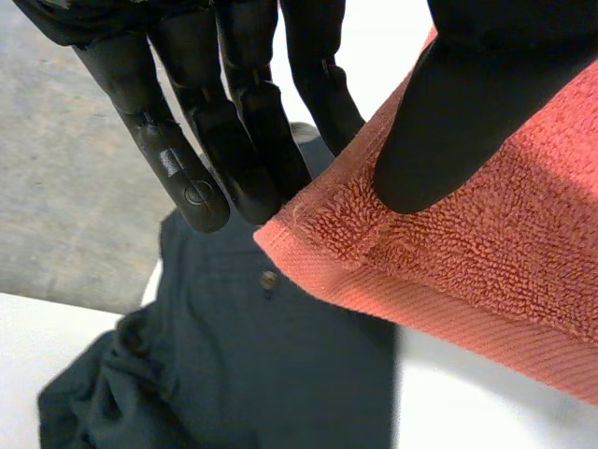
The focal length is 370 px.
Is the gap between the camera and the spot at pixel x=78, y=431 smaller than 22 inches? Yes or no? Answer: yes
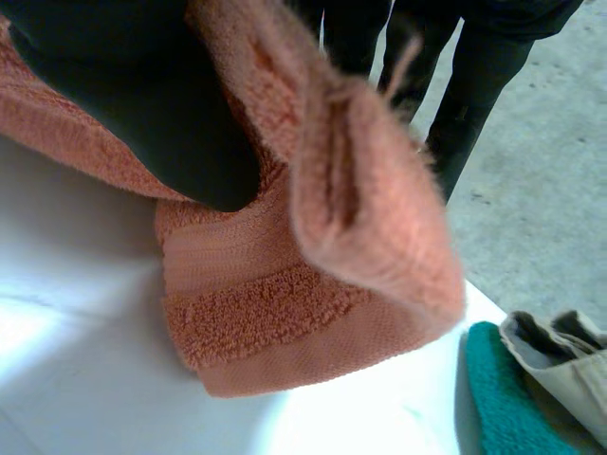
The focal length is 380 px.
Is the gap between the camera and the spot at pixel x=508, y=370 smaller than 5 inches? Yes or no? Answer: no
